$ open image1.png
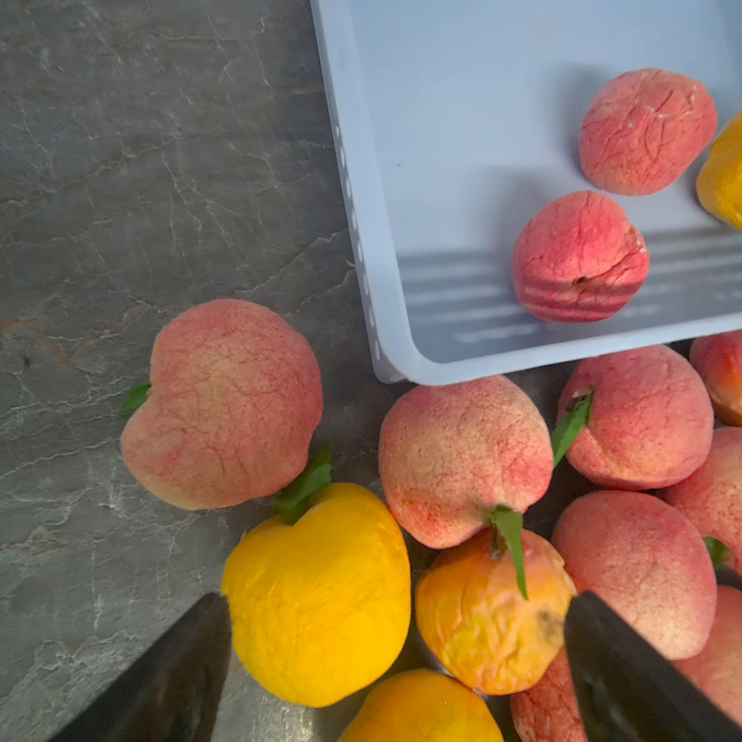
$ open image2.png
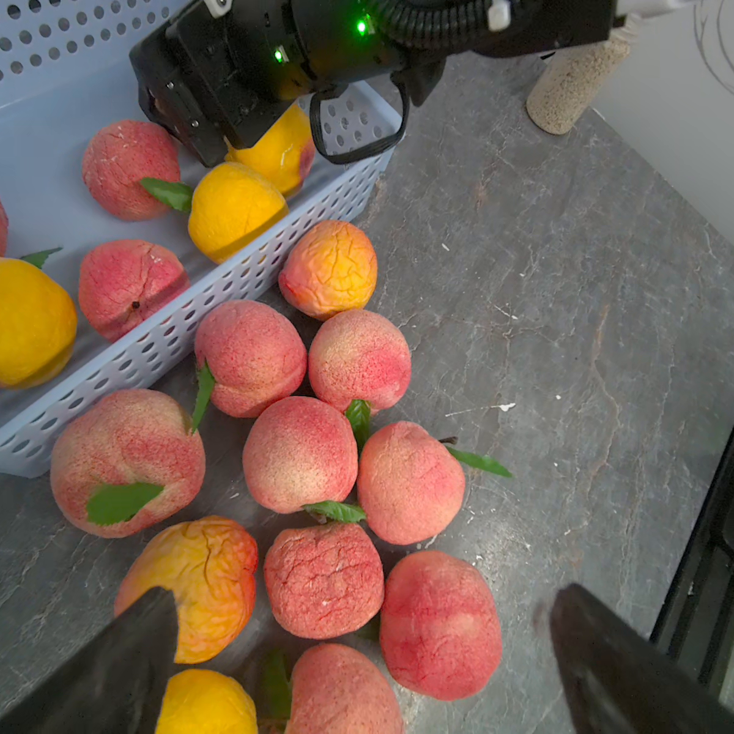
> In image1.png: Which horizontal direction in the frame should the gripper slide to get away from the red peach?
right
